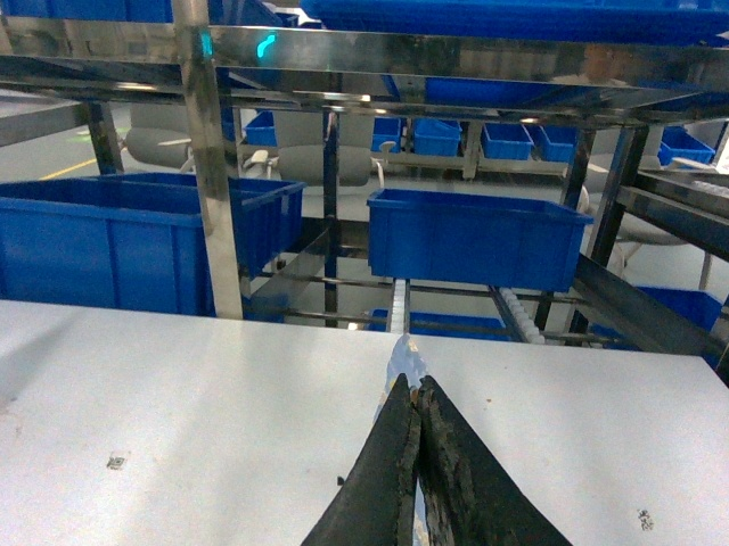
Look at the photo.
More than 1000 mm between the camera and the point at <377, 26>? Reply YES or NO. NO
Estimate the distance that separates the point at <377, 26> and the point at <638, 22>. 24.7 cm
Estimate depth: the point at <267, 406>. 48.3 cm
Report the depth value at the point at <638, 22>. 42.4 cm
